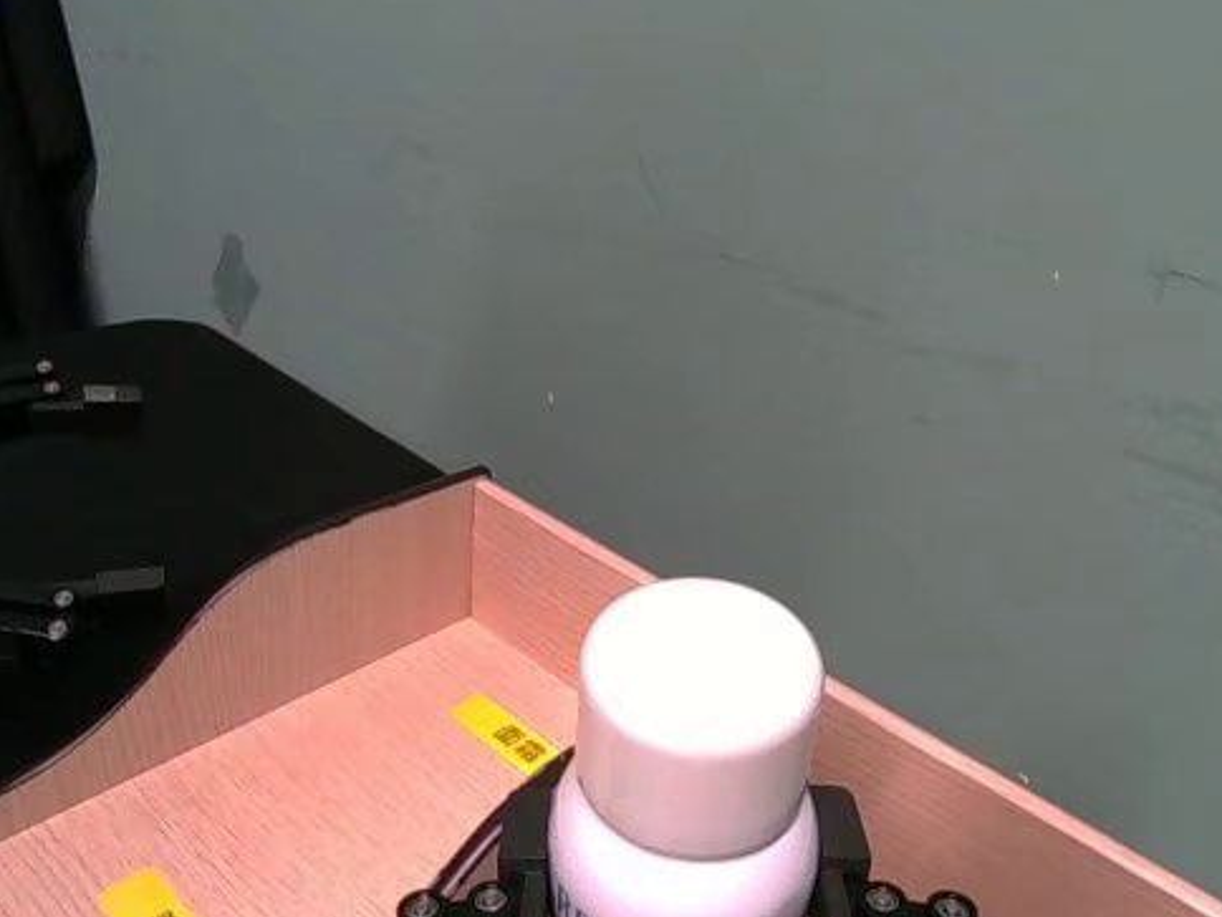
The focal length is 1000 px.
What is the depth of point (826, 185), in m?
0.383
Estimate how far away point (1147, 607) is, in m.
0.350
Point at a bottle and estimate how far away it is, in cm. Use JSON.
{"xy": [680, 817], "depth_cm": 12.9}
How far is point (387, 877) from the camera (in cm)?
24.8
